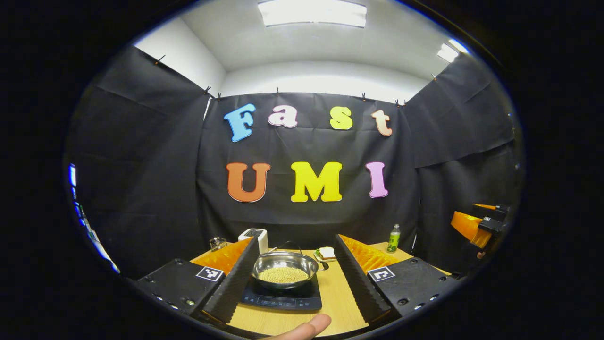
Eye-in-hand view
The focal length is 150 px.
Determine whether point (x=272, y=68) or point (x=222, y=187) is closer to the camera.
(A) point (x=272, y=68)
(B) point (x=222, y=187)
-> B
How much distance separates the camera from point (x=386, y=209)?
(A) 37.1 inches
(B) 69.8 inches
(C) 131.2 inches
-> A
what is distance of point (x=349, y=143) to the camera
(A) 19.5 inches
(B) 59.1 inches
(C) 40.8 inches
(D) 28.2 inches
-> C
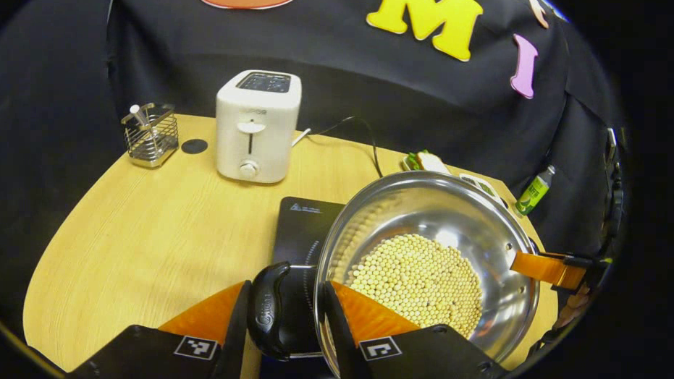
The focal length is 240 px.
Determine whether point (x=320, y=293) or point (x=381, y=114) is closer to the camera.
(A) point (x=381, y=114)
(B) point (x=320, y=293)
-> B
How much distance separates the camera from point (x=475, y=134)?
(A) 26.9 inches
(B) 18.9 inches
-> A
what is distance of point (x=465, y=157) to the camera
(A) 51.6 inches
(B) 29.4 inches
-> B
